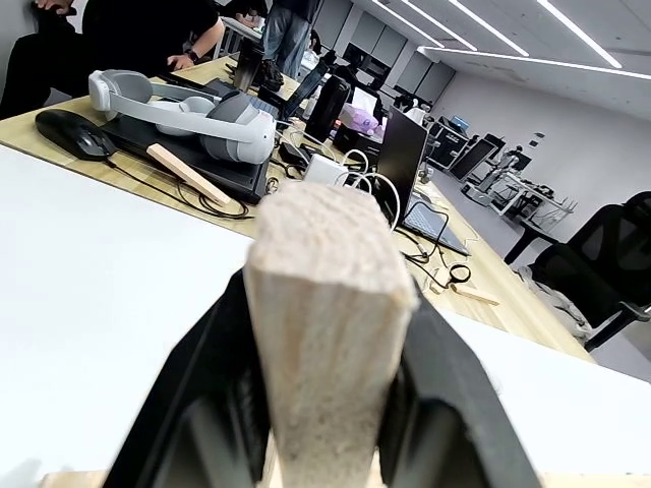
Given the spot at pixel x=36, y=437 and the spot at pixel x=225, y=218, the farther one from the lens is the spot at pixel x=225, y=218.
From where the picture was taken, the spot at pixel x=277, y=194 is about 72 mm away.
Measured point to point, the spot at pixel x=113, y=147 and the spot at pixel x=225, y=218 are 188 mm apart.
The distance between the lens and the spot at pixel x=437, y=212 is 1083 mm.
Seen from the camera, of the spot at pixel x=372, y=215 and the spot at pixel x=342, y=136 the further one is the spot at pixel x=342, y=136.
